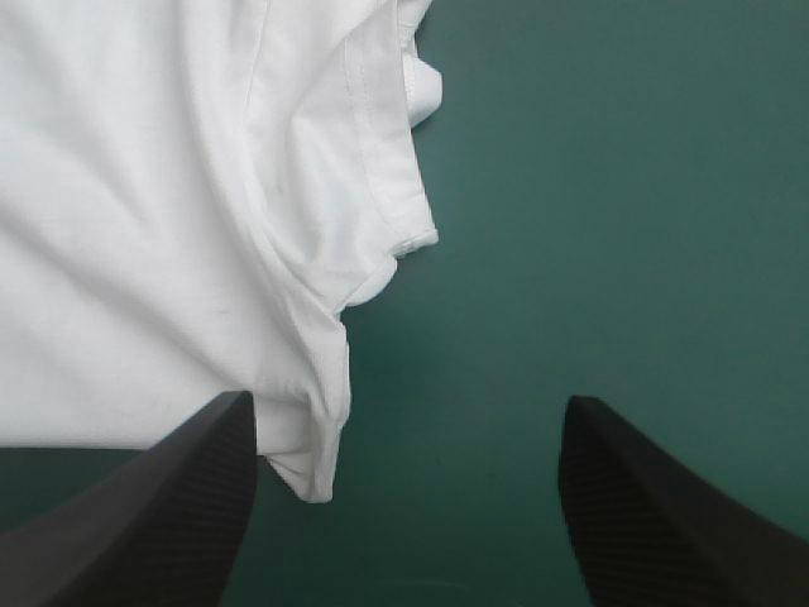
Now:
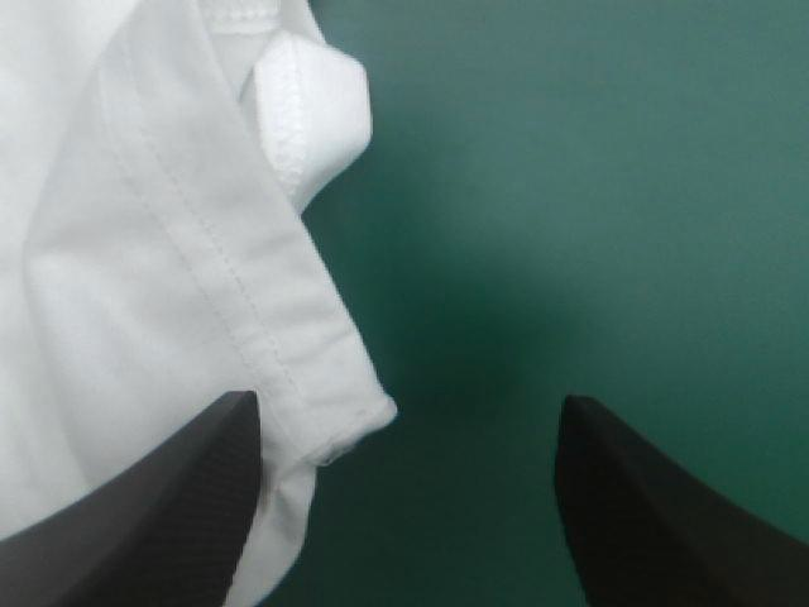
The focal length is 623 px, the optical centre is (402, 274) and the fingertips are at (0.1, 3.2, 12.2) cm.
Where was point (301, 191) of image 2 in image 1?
[409, 118]
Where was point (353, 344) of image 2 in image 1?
[422, 199]
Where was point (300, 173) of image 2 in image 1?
[410, 108]
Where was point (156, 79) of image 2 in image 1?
[371, 46]
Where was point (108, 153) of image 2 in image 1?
[343, 73]
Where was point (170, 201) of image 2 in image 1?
[360, 101]
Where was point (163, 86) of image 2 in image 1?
[373, 49]
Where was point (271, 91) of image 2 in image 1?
[404, 70]
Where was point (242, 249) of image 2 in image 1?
[382, 134]
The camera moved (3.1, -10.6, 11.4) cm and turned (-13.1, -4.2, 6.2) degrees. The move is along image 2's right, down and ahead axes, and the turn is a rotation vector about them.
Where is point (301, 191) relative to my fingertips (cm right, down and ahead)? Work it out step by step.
Match in image 1: (409, 118)
Lens distortion: small
Without the rotation = (409, 118) rotated by (13.1, 4.2, -6.2) degrees = (431, -48)
Shift in y = -48 - 191 = -239 px
Pixels from centre = -48 - 274 = -322 px
Depth = (focal length * move down - pixels from centre * move ahead) / shift = (623 * (-10.6) - (-322) * 11.4) / (-239) = (-6603.8 - (-3670.8)) / (-239) = -2933 / (-239) = 12.3 cm
Right of the camera = (x - centre x) * depth / focal length = (301 - 402) * 12.3 / 623 = -2.0 cm
Down from the camera = (y - centre y) * depth / focal length = (191 - 274) * 12.3 / 623 = -1.6 cm
Offset = (right, down, depth) - fingertips = (-2.0, -1.6, 12.3) - (0.1, 3.2, 12.2) = (-2.1, -4.8, 0.1) cm
Between the fingers? no
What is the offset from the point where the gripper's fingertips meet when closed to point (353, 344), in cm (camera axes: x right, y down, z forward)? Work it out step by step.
Match in image 1: (422, 199)
Lens distortion: small
Without the rotation = (422, 199) rotated by (13.1, 4.2, -6.2) degrees = (454, 43)
Shift in y = 43 - 344 = -301 px
Pixels from centre = 43 - 274 = -231 px
Depth = (focal length * move down - pixels from centre * move ahead) / shift = (623 * (-10.6) - (-231) * 11.4) / (-301) = (-6603.8 - (-2633.4)) / (-301) = -3970.4 / (-301) = 13.2 cm
Right of the camera = (x - centre x) * depth / focal length = (353 - 402) * 13.2 / 623 = -1.0 cm
Down from the camera = (y - centre y) * depth / focal length = (344 - 274) * 13.2 / 623 = 1.5 cm
Offset = (right, down, depth) - fingertips = (-1.0, 1.5, 13.2) - (0.1, 3.2, 12.2) = (-1.1, -1.7, 1.0) cm
Between the fingers? no
